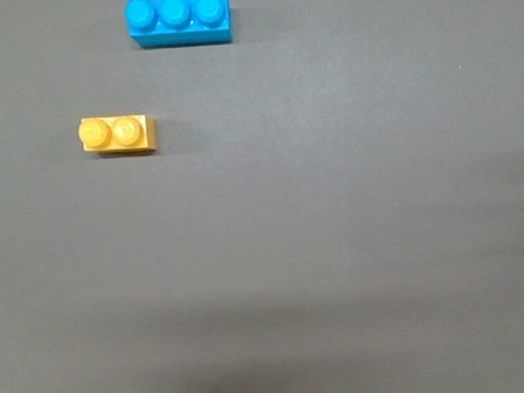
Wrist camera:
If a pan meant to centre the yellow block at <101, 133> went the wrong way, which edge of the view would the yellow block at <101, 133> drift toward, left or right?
Left
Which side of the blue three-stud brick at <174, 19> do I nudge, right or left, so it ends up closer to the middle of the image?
Left
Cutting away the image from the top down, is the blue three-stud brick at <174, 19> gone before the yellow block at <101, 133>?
Yes
